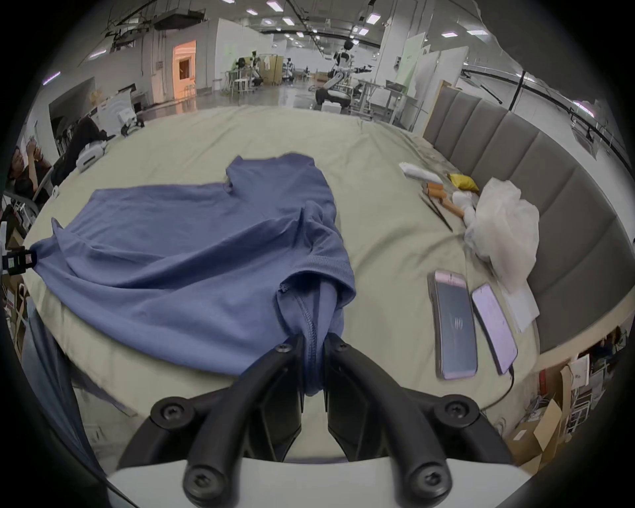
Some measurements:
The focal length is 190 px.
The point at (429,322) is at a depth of 211 mm.
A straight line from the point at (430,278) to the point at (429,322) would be 70 mm long.
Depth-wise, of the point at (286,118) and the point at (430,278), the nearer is the point at (430,278).
